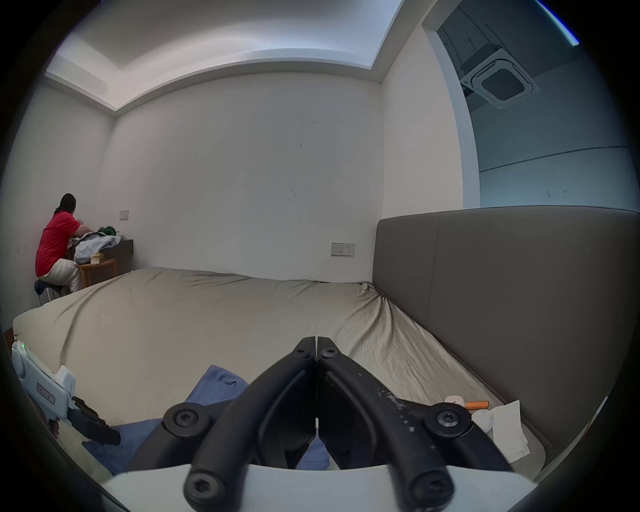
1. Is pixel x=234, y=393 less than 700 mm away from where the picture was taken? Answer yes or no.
Yes
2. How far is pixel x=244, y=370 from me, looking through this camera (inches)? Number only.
16.9
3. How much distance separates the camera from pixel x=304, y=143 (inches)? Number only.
50.4
